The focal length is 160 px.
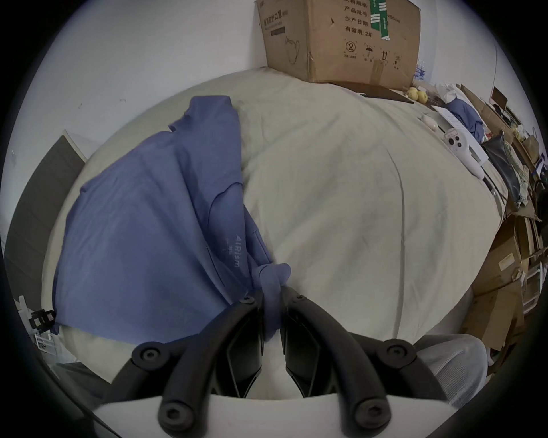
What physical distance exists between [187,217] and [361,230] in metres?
0.17

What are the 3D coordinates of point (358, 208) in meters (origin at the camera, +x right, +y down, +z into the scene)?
(0.080, -0.010, 0.142)

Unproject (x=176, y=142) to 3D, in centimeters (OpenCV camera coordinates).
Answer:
(-16.3, -12.9, 21.9)

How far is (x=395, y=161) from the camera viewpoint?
0.17 m

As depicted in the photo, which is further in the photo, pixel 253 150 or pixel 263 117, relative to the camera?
pixel 263 117

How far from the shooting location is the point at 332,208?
146mm

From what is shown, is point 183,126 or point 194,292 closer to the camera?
point 194,292

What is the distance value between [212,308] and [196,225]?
78 millimetres

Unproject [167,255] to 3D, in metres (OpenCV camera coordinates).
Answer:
(-0.104, 0.035, 0.135)

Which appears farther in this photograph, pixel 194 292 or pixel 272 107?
pixel 272 107

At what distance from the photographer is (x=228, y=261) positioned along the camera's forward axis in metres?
0.13

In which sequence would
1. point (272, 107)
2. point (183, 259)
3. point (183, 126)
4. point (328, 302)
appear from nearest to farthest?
point (328, 302) < point (183, 259) < point (183, 126) < point (272, 107)

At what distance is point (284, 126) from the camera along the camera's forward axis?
22.4 centimetres

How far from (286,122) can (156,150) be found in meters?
0.22

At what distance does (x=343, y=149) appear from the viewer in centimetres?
18.6

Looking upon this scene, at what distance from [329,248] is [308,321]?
0.07 metres

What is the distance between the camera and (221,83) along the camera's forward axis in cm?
49.0

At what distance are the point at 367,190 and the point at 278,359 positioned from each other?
0.576 ft

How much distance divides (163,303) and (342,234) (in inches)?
6.86

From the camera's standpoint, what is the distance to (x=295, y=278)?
11.9cm

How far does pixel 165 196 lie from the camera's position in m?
0.17

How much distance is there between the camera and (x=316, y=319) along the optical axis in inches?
2.51

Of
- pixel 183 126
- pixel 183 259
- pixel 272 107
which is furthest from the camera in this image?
pixel 272 107
